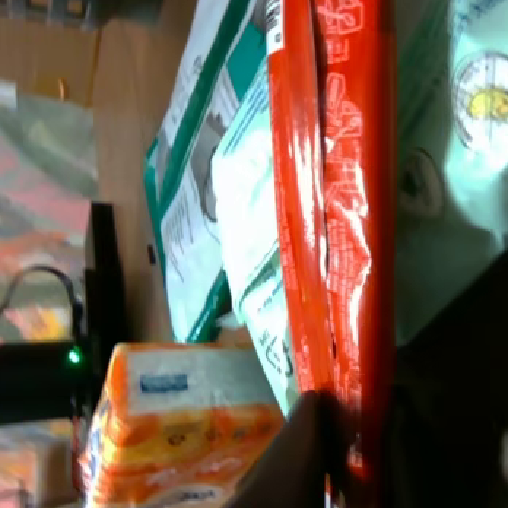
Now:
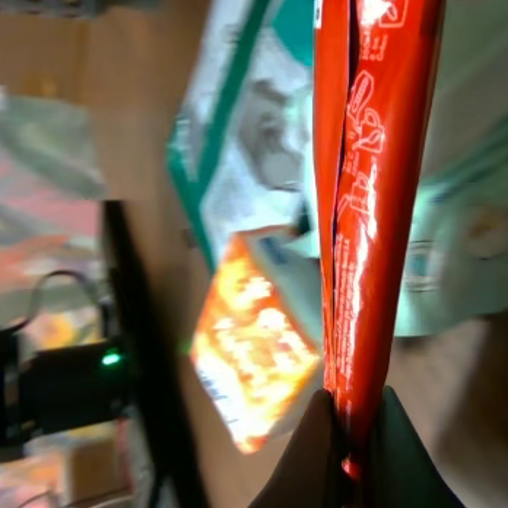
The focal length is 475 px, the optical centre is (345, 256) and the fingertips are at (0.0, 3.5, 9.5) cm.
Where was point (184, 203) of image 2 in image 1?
[151, 219]
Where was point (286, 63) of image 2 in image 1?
[233, 101]
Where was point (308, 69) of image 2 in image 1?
[249, 105]
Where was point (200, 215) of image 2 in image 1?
[161, 233]
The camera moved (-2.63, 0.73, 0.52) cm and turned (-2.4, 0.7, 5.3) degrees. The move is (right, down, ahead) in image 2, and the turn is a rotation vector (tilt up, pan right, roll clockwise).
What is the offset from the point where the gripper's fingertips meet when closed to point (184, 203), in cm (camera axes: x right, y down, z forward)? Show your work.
Match in image 1: (151, 219)
Lens distortion: small
Without the rotation = (151, 219) rotated by (2.4, -0.7, -5.3) degrees = (140, 217)
Shift in x = 140 - 184 = -44 px
Pixels from centre = 140 - 345 = -205 px
Depth = (focal length * move right - pixels from centre * move ahead) / shift = (475 * (-2.63) - (-205) * 0.52) / (-44) = (-1249.25 - (-106.6)) / (-44) = -1142.65 / (-44) = 26.0 cm
Right of the camera = (x - centre x) * depth / focal length = (184 - 345) * 26.0 / 475 = -8.8 cm
Down from the camera = (y - centre y) * depth / focal length = (203 - 256) * 26.0 / 475 = -2.9 cm
Offset = (right, down, depth) - fingertips = (-8.8, -2.9, 26.0) - (0.0, 3.5, 9.5) = (-8.8, -6.4, 16.5) cm
Between the fingers? no
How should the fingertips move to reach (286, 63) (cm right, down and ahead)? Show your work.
Match in image 1: (233, 101)
Lens distortion: small
Without the rotation = (233, 101) rotated by (2.4, -0.7, -5.3) degrees = (210, 90)
Shift in x = 210 - 286 = -76 px
Pixels from centre = 210 - 345 = -135 px
Depth = (focal length * move right - pixels from centre * move ahead) / shift = (475 * (-2.63) - (-135) * 0.52) / (-76) = (-1249.25 - (-70.2)) / (-76) = -1179.05 / (-76) = 15.5 cm
Right of the camera = (x - centre x) * depth / focal length = (286 - 345) * 15.5 / 475 = -1.9 cm
Down from the camera = (y - centre y) * depth / focal length = (63 - 256) * 15.5 / 475 = -6.3 cm
Offset = (right, down, depth) - fingertips = (-1.9, -6.3, 15.5) - (0.0, 3.5, 9.5) = (-1.9, -9.8, 6.0) cm
Between the fingers? no
